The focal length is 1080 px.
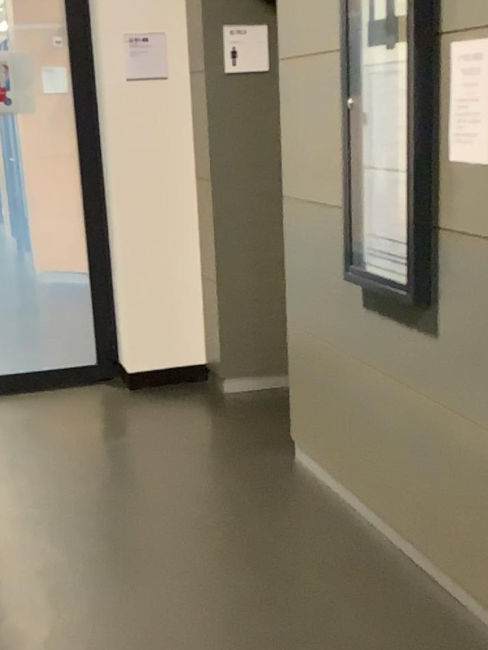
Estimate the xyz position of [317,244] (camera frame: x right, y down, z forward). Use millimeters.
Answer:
(267, -293, 3976)

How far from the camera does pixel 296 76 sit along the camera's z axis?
12.9 ft

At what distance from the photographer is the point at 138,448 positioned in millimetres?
4655

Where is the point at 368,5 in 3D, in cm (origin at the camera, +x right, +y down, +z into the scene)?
(37, -94, 325)

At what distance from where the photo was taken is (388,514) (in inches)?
140

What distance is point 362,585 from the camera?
3274 millimetres

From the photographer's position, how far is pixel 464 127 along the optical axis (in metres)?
2.82

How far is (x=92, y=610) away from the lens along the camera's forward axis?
3165 millimetres

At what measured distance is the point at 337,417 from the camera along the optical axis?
393 centimetres

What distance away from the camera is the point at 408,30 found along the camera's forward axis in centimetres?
299

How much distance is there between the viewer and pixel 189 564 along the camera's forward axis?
3.47 metres
